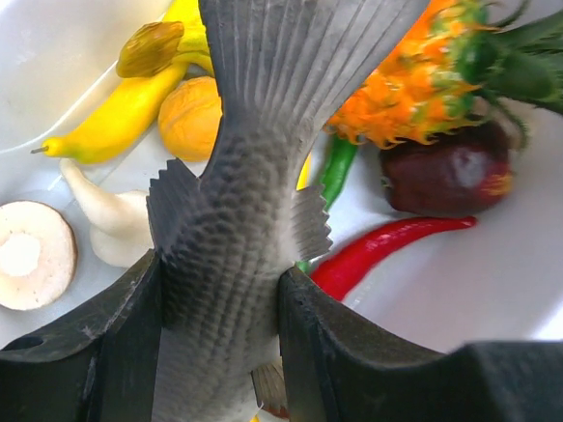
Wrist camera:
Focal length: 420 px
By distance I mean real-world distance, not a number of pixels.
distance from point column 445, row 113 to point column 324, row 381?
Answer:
About 20.8 centimetres.
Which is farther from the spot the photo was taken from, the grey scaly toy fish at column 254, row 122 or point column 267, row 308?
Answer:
Point column 267, row 308.
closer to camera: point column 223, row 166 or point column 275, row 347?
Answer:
Point column 223, row 166.
